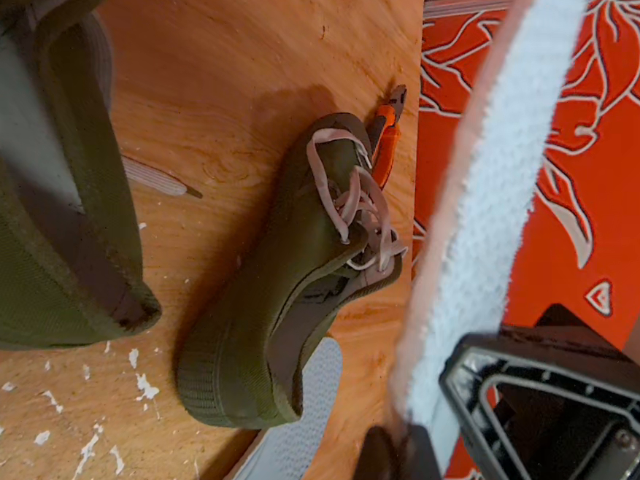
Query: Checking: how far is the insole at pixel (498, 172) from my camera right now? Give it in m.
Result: ~0.097 m
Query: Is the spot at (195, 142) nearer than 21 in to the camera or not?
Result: Yep
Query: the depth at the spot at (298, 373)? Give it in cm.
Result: ~32.9 cm
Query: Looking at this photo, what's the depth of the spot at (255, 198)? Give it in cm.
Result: ~38.0 cm
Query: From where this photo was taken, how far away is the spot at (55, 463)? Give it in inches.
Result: ~10.3 in
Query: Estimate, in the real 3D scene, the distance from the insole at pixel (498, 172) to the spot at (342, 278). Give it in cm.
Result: ~27.0 cm
